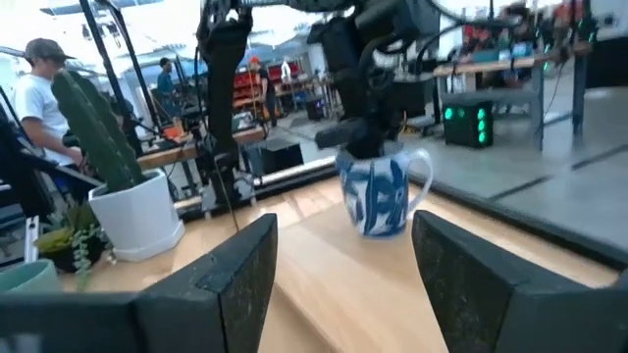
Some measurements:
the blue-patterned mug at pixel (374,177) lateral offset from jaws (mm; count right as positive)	+59
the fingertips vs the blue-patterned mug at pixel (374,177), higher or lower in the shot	lower
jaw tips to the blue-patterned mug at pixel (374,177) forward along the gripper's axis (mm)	249
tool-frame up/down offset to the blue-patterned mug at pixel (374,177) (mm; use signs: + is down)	+75
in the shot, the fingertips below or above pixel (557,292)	above
